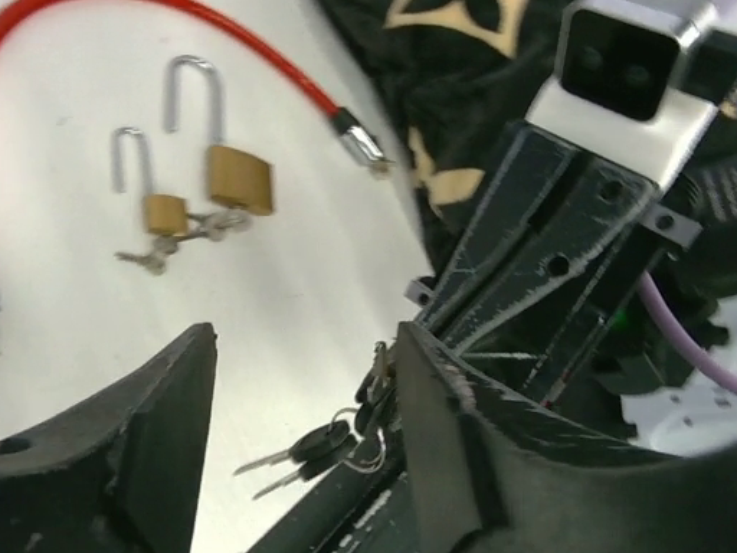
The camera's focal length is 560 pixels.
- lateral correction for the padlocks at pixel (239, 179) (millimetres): 52 to the left
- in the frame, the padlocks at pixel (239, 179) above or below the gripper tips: above
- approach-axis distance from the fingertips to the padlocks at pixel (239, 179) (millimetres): 245
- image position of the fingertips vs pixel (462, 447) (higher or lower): higher
